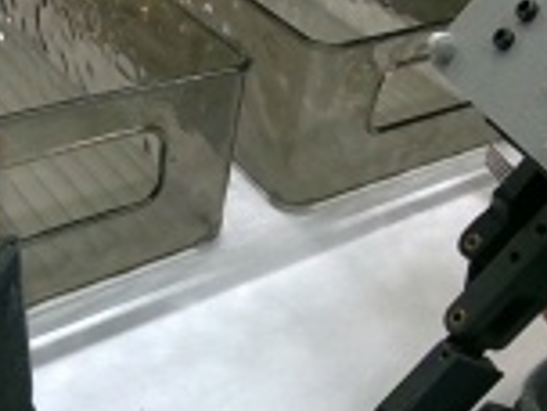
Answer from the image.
**Say which is more distant from the camera: the spot at pixel 181,380 or the spot at pixel 480,124.**
The spot at pixel 480,124 is deeper.

**distance from camera to the spot at pixel 275,250 in mm?**
I'd estimate 303 millimeters.

**Say the depth of the spot at pixel 412,160. (Unit: mm)**
Its depth is about 353 millimeters.

**For this image, determine the depth of the spot at pixel 455,254. (Unit: mm)**
That's 320 millimeters.

**Checking: how far is the spot at pixel 466,340 from my camera right now in mm?**
Estimated at 214 millimeters.

**What distance is the spot at pixel 286,239 from the camera at in mm?**
310 millimeters.

